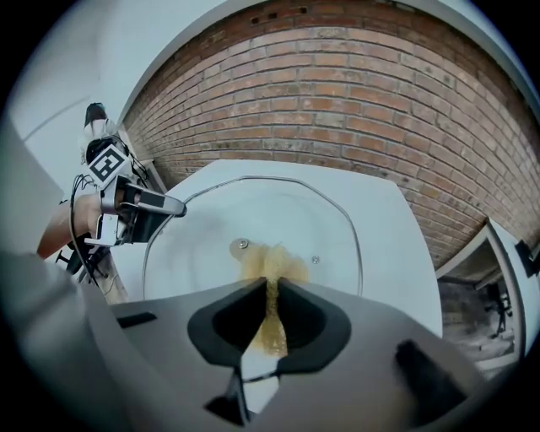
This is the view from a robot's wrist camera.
* **depth at the lid @ (x=295, y=212):** 287 mm
* **pixel (x=186, y=209) distance from viewpoint:** 210 mm
* **how much farther pixel (x=358, y=161) is than pixel (x=384, y=215):** 210 mm
* **depth difference (pixel (x=153, y=185) farther than pixel (x=341, y=178)):** 986 mm
* **pixel (x=361, y=261) vs pixel (x=252, y=291) nearer:** pixel (x=252, y=291)
